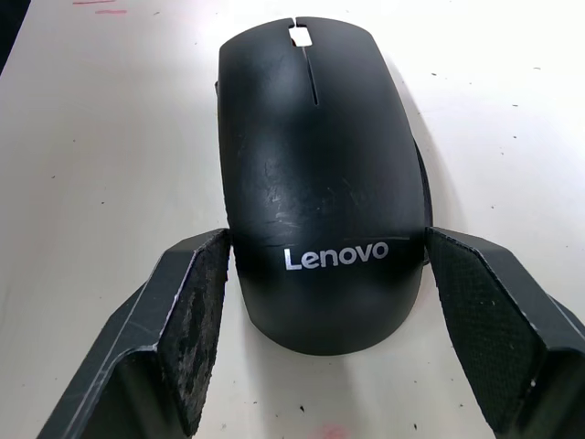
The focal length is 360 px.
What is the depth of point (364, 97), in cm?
11.4
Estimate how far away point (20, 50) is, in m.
0.160
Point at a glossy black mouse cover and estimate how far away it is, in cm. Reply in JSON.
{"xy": [322, 171], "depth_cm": 10.0}
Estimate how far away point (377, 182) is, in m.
0.102
